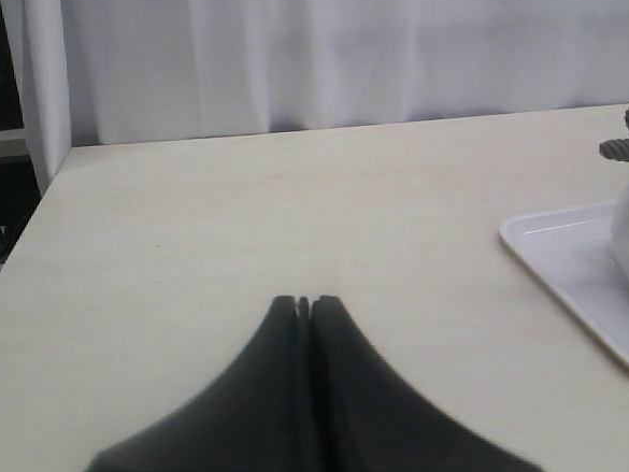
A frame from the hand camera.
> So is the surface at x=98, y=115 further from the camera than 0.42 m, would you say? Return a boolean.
True
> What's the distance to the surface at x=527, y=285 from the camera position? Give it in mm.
408 mm
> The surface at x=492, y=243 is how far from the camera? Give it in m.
0.455 m
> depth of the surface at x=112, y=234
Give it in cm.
50.4 cm
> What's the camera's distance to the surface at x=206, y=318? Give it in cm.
40.0 cm
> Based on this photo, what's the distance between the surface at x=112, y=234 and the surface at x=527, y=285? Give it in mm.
369 mm
